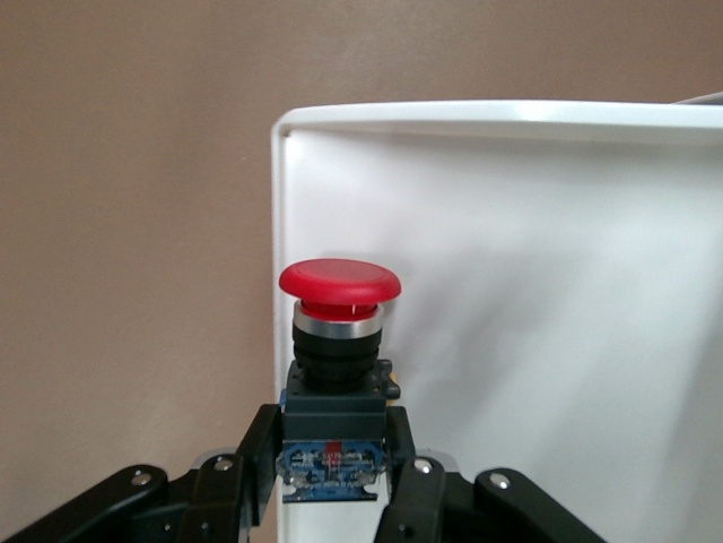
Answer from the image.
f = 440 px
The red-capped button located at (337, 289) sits 0.13 m from the camera.
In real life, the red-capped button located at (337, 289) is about 0.04 m long.
